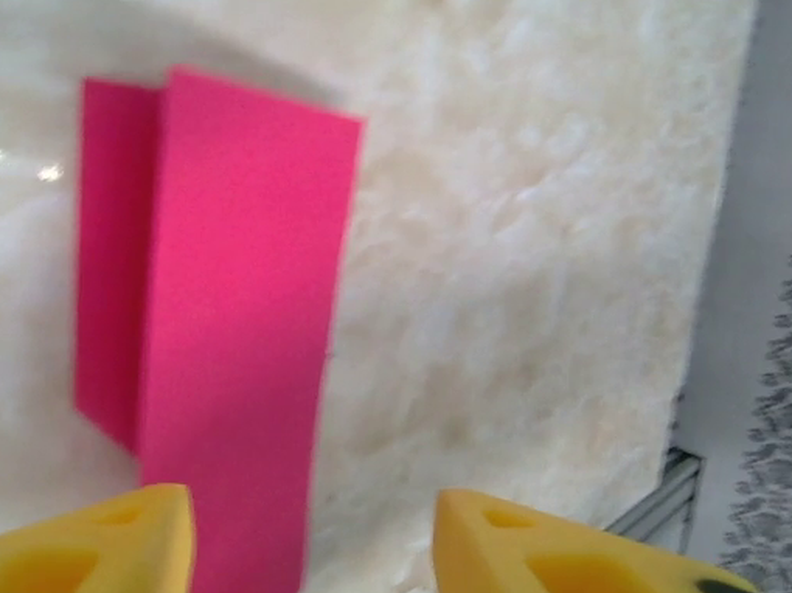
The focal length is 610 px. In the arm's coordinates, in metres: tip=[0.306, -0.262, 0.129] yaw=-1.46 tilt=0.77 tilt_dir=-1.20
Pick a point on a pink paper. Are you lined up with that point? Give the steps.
Pink paper: pixel (120, 132)
Spot straight below the gripper: (43, 331)
Gap right in the picture ≈ 0.023 m
Gap up in the picture ≈ 0.055 m
Picture right, in the arm's axes = (cos(yaw), sin(yaw)) = (cos(-1.46), sin(-1.46)) = (0.111, -0.994)
Picture up, in the arm's axes = (-sin(yaw), cos(yaw)) = (0.994, 0.111)
Move = gap right · picture right + gap up · picture up = 0.023 · (0.111, -0.994) + 0.055 · (0.994, 0.111) = (0.057, -0.017) m
Goal = tip + move = (0.306, -0.262) + (0.057, -0.017) = (0.363, -0.279) m
Distance to move = √(0.057² + (-0.017)²) = 0.059 m
Lined up (within 0.02 m)? 0.059 ≥ 0.02, so no
